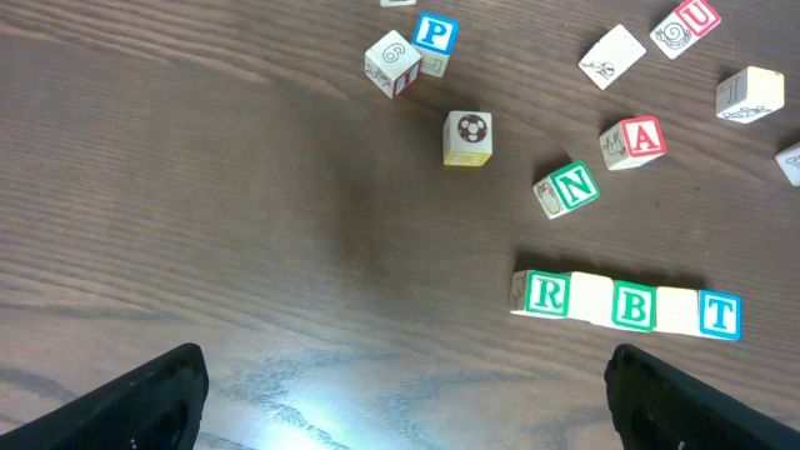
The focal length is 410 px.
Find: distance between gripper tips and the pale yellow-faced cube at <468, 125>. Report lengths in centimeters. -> ~22.0 centimetres.
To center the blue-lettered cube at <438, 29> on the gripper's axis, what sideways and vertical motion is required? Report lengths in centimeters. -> 2.6 centimetres right; 7.1 centimetres up.
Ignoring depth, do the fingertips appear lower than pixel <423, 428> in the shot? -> No.
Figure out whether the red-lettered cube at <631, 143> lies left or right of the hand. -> Right.
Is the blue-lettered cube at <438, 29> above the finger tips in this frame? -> Yes.
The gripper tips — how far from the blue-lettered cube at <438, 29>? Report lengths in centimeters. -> ~26.9 centimetres.
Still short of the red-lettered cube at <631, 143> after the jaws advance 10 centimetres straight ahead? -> Yes.
